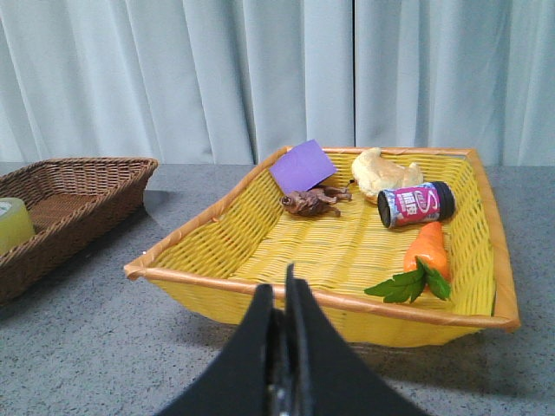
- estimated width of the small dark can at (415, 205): 4.4 centimetres
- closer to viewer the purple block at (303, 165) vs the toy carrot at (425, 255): the toy carrot
